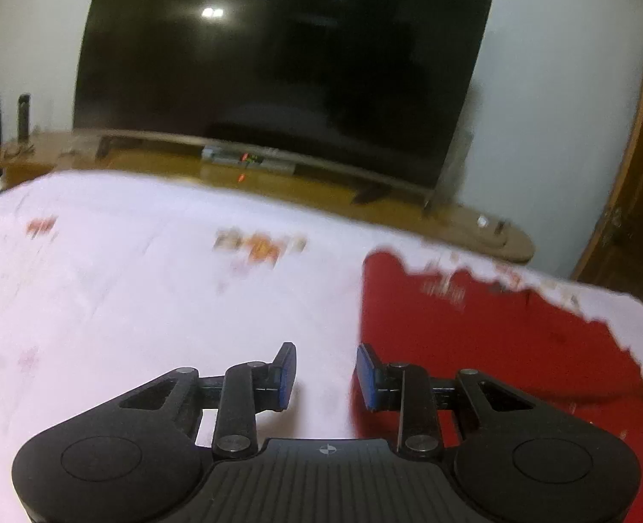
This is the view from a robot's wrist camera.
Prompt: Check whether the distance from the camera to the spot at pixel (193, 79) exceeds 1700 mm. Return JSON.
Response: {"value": false}

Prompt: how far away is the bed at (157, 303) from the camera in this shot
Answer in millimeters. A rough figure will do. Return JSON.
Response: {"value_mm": 213}

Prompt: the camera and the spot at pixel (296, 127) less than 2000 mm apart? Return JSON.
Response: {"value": true}

